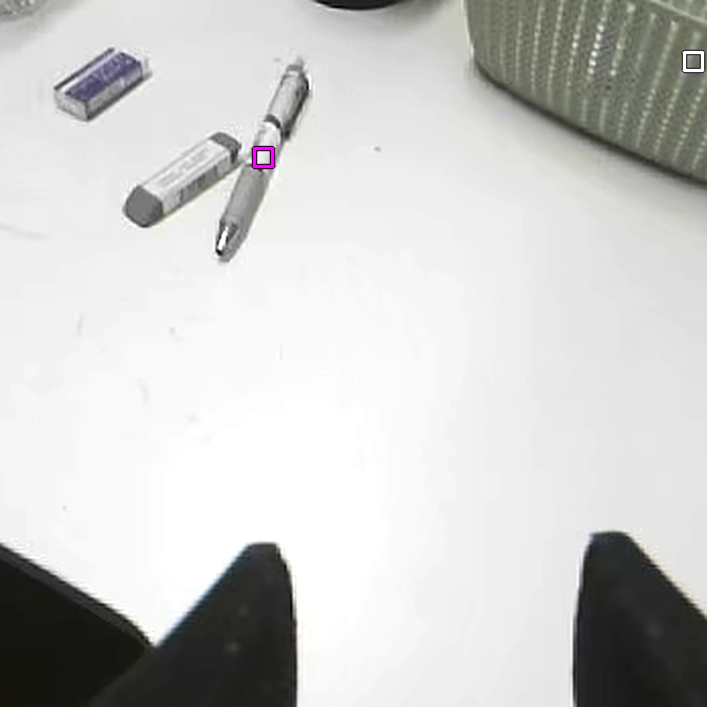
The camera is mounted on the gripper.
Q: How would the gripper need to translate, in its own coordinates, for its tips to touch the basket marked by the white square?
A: right: 0.121 m / up: 0.029 m / forward: 0.373 m
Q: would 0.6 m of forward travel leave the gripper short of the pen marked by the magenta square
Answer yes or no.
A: no
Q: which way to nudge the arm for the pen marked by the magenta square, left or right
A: left
